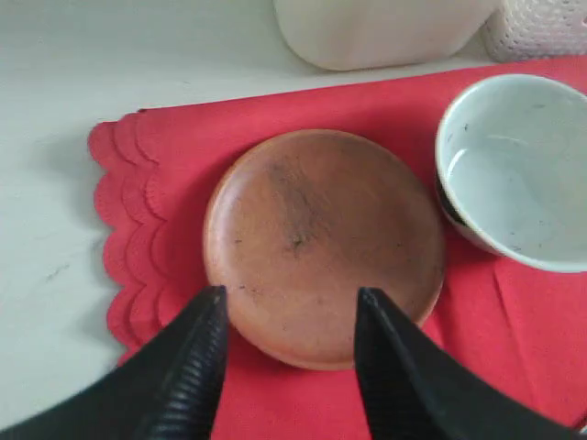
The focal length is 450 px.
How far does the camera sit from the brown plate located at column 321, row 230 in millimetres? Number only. 283
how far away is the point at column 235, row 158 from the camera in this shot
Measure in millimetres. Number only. 293
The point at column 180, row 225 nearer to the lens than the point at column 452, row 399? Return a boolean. false
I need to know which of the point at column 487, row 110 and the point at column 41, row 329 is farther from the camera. point at column 487, row 110
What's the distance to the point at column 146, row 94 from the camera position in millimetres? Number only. 315
